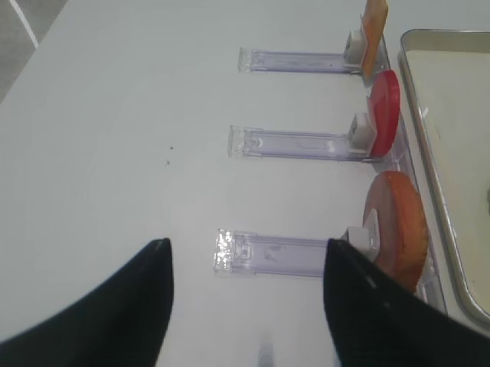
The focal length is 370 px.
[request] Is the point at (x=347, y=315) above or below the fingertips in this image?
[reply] below
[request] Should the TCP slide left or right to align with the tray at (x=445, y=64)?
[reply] right
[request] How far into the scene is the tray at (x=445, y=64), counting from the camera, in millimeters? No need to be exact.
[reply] 427
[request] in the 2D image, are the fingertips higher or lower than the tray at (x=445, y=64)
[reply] lower
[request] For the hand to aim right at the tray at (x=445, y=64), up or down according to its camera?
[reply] up
